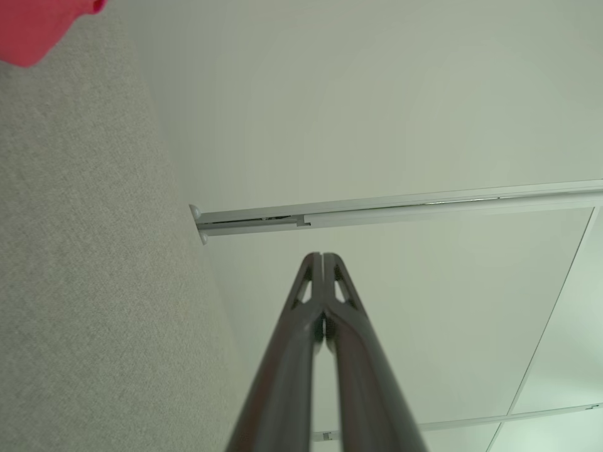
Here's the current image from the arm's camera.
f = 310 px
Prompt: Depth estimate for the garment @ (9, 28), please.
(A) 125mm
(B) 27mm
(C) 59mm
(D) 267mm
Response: A

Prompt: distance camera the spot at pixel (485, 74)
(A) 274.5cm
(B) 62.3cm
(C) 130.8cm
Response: B

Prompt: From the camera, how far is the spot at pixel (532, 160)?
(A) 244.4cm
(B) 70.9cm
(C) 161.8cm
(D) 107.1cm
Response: B

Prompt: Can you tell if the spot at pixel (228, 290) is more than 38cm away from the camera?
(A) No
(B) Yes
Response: B

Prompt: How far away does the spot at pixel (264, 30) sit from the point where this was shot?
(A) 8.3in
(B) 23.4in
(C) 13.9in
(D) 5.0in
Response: B

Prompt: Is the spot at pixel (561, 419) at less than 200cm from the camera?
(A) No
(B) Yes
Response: B

